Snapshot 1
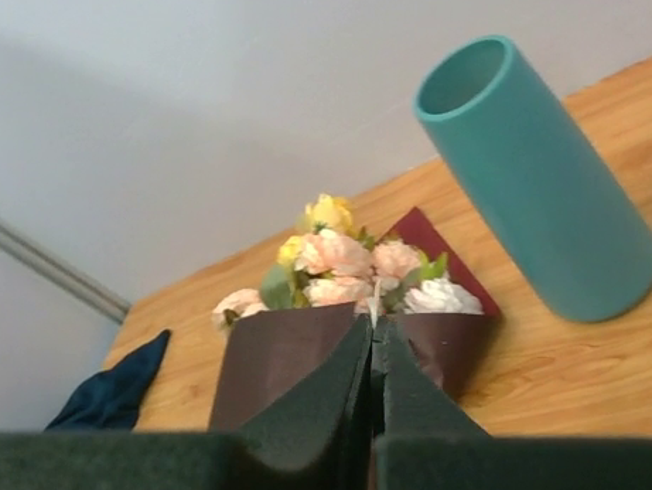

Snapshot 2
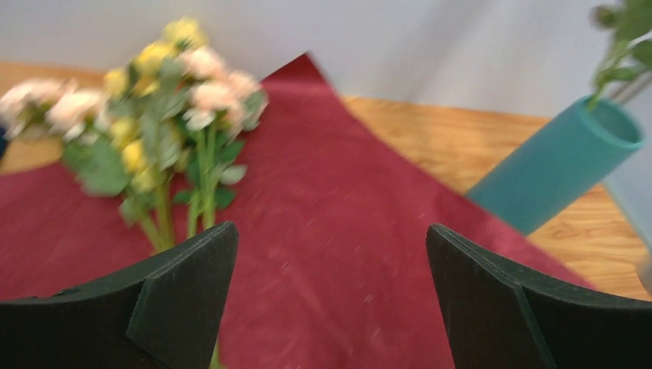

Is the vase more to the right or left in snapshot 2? right
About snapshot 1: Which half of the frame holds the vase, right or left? right
